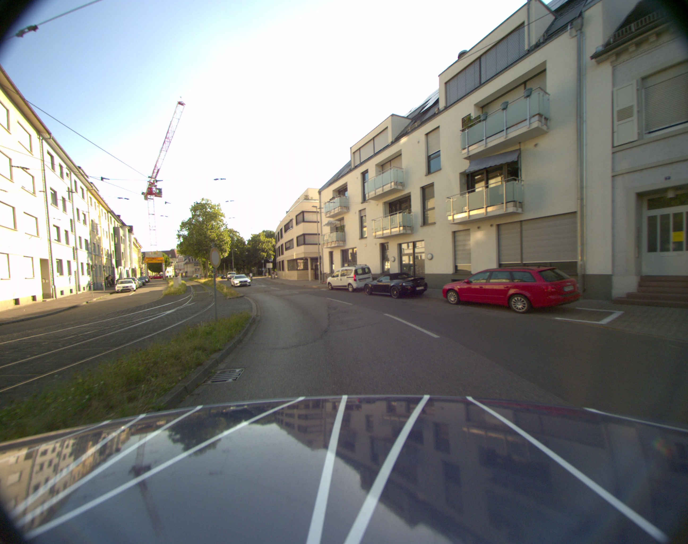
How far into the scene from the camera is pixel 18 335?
8.51 m

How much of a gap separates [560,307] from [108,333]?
1407cm

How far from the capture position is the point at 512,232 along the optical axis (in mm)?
11063

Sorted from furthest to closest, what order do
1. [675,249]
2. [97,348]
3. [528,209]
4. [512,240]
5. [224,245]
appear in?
[224,245], [512,240], [528,209], [675,249], [97,348]

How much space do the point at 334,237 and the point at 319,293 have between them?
7.27 meters

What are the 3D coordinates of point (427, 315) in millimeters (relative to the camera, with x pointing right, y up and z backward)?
(3072, -1505, -9004)

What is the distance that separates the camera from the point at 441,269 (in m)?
14.2

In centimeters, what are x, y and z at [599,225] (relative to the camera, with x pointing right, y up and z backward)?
(896, 174, -851)

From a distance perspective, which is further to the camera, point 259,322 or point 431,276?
point 431,276

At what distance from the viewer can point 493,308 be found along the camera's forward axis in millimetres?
8347

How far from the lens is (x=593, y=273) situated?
28.6 ft

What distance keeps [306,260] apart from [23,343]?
31712 mm

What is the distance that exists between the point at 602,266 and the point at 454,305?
16.5ft

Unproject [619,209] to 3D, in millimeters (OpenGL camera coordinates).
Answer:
(9251, 2180, -8148)

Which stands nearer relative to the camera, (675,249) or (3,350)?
(3,350)

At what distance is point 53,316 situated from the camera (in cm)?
1286

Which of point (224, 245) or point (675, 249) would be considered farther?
point (224, 245)

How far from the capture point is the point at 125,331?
27.0 feet

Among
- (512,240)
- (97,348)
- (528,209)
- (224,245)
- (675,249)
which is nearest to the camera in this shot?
(97,348)

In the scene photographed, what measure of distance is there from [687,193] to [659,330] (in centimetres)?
445

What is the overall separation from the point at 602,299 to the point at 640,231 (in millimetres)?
2487

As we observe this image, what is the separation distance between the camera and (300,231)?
1314 inches

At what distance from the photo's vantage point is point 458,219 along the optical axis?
12052mm
